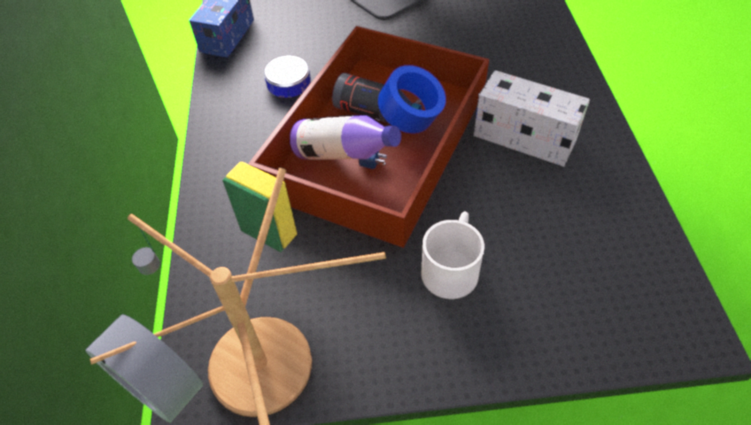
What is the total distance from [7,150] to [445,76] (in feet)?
2.47

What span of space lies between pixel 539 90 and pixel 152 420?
0.75 metres

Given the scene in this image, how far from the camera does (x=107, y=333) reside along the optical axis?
618mm

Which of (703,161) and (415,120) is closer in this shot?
(415,120)

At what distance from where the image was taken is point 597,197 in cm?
96.0

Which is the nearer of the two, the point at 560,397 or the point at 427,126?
the point at 560,397

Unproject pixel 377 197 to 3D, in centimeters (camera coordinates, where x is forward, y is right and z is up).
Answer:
(97.1, 0.4, 2.5)

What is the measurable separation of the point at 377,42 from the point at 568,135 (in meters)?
0.40

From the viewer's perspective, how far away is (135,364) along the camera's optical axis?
0.59 meters

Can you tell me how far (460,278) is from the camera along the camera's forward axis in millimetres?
814

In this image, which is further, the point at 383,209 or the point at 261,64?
the point at 261,64

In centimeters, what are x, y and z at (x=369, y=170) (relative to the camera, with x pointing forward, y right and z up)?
(100.6, -1.0, 7.0)

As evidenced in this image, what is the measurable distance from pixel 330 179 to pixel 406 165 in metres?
0.13

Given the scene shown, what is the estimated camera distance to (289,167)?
101.6 cm

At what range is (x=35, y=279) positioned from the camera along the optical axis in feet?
3.31

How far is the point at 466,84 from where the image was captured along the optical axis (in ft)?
3.66

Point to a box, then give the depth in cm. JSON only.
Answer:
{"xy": [530, 117], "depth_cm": 95.9}

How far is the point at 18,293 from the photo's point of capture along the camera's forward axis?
953mm
